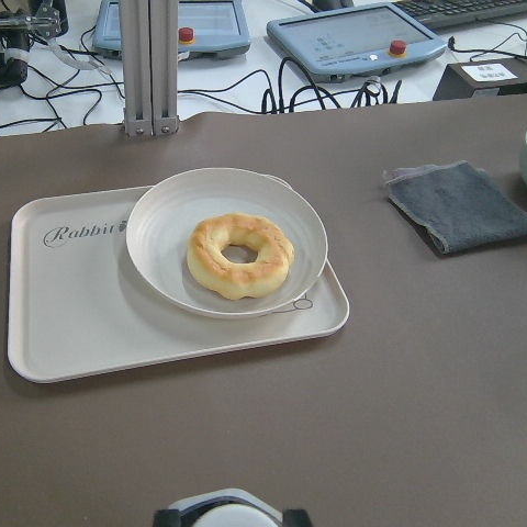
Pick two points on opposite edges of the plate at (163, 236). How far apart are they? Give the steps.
True size: about 19.7 cm
Edges: (126, 243), (326, 243)
Size in pixels = 326 - 126 = 200 px
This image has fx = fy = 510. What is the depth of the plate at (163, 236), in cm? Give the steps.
Depth = focal length * true size / size in pixels = 510 * 19.7 / 200 = 50.2 cm
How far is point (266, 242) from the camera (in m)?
0.494
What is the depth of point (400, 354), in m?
0.455
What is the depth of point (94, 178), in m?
0.592
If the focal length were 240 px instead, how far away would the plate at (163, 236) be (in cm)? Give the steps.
Depth = focal length * true size / size in pixels = 240 * 19.7 / 200 = 23.6 cm
